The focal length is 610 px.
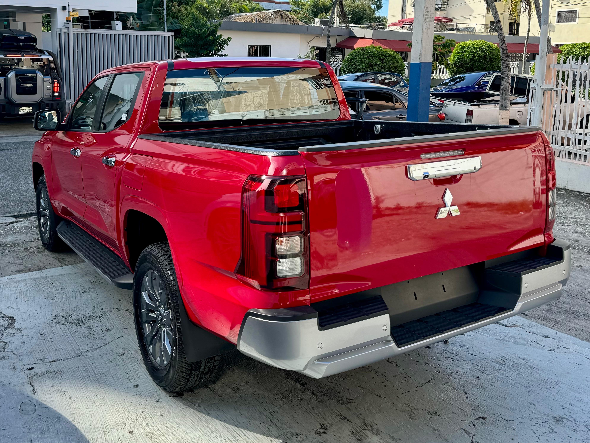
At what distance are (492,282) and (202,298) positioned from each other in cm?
159

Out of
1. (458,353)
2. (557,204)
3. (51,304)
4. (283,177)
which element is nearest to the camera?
(283,177)

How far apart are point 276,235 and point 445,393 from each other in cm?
167

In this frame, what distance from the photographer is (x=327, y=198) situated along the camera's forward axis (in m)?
2.67

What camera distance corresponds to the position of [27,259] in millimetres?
5925

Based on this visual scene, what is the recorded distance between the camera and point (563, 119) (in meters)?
10.4

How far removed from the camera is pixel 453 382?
3.72 metres

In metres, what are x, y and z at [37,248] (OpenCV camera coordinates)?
(-2.64, 0.27, 6.29)

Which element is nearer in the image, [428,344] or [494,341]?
[428,344]

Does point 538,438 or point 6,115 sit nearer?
point 538,438

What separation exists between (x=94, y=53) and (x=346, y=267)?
17.8 m

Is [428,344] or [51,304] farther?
[51,304]

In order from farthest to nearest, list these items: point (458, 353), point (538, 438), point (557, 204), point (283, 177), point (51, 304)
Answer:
point (557, 204)
point (51, 304)
point (458, 353)
point (538, 438)
point (283, 177)

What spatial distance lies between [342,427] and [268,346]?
0.87m

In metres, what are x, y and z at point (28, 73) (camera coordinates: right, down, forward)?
(-6.55, -3.62, 15.06)

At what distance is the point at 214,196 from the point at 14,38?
15.8 m

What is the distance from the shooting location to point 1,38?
1624cm

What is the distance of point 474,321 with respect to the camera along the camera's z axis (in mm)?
3202

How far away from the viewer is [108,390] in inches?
141

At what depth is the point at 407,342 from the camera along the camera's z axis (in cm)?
295

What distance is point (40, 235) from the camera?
247 inches

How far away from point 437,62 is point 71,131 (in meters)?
30.8

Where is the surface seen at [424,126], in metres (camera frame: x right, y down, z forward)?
(0.92, -0.67, 4.33)
